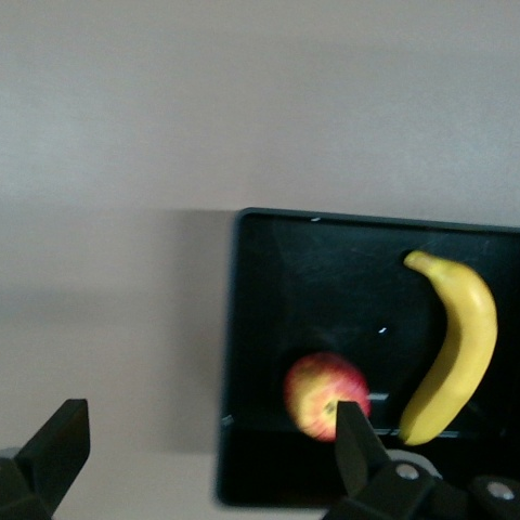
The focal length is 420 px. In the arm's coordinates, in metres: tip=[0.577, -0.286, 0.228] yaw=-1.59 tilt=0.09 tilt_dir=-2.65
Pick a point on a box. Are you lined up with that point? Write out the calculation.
Box: at (322, 281)
Where the gripper would land: (216, 288)
Gap right in the image ~ 0.101 m
Gap up in the image ~ 0.005 m
Image right, in the arm's axes = (cos(yaw), sin(yaw)) = (cos(-1.59), sin(-1.59)) = (-0.019, -1.000)
Image up, in the arm's axes = (-sin(yaw), cos(yaw)) = (1.000, -0.019)
Move = gap right * image right + gap up * image up = 0.101 * (-0.019, -1.000) + 0.005 * (1.000, -0.019) = (0.003, -0.101) m
Goal = tip + move = (0.577, -0.286) + (0.003, -0.101) = (0.580, -0.387) m
Length of the move = sqrt(0.003**2 + (-0.101)**2) = 0.101 m
Lined up (within 0.02 m)? 0.101 >= 0.02, so no
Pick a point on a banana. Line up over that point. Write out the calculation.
Banana: at (456, 337)
Where the gripper would land: (216, 288)
Gap right in the image ~ 0.220 m
Gap up in the image ~ -0.046 m
Image right, in the arm's axes = (cos(yaw), sin(yaw)) = (cos(-1.59), sin(-1.59)) = (-0.019, -1.000)
Image up, in the arm's axes = (-sin(yaw), cos(yaw)) = (1.000, -0.019)
Move = gap right * image right + gap up * image up = 0.220 * (-0.019, -1.000) + (-0.046) * (1.000, -0.019) = (-0.050, -0.219) m
Goal = tip + move = (0.577, -0.286) + (-0.050, -0.219) = (0.527, -0.505) m
Length of the move = sqrt((-0.050)**2 + (-0.219)**2) = 0.225 m
Lined up before moving (within 0.02 m)? 0.225 >= 0.02, so no
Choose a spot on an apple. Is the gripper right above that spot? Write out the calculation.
Apple: at (316, 390)
Where the gripper would land: (216, 288)
Gap right in the image ~ 0.084 m
Gap up in the image ~ -0.077 m
Image right, in the arm's axes = (cos(yaw), sin(yaw)) = (cos(-1.59), sin(-1.59)) = (-0.019, -1.000)
Image up, in the arm's axes = (-sin(yaw), cos(yaw)) = (1.000, -0.019)
Move = gap right * image right + gap up * image up = 0.084 * (-0.019, -1.000) + (-0.077) * (1.000, -0.019) = (-0.079, -0.083) m
Goal = tip + move = (0.577, -0.286) + (-0.079, -0.083) = (0.498, -0.369) m
Length of the move = sqrt((-0.079)**2 + (-0.083)**2) = 0.115 m
Lined up (within 0.02 m)? 0.115 >= 0.02, so no
